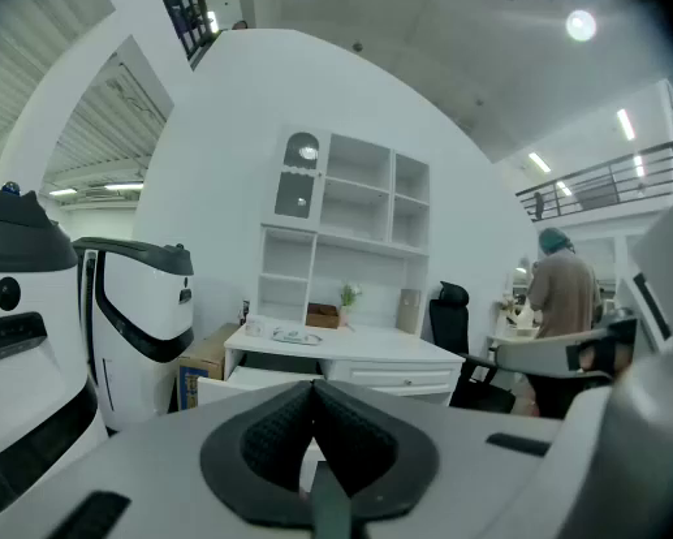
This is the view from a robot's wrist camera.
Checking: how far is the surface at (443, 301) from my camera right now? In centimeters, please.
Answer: 130.6 cm
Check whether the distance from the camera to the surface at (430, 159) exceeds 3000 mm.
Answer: No
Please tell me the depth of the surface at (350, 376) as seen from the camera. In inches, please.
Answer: 25.0 in
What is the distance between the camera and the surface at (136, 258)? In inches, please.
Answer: 20.8 in
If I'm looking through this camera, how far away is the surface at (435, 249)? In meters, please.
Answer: 1.453 m
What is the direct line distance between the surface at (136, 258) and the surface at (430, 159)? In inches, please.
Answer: 79.5 in
